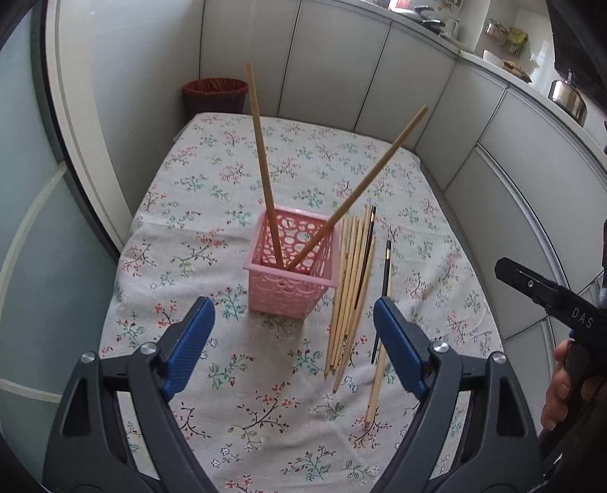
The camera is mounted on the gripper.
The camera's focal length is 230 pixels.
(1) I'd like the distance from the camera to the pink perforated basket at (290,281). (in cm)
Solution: 19.2 cm
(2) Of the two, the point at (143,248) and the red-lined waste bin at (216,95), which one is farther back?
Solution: The red-lined waste bin at (216,95)
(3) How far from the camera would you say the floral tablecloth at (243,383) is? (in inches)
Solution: 8.0 in
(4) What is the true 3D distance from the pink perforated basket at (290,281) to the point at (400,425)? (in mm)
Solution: 227 mm
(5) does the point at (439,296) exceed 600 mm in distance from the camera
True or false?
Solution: False
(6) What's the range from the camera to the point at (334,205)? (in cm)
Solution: 38.6 cm
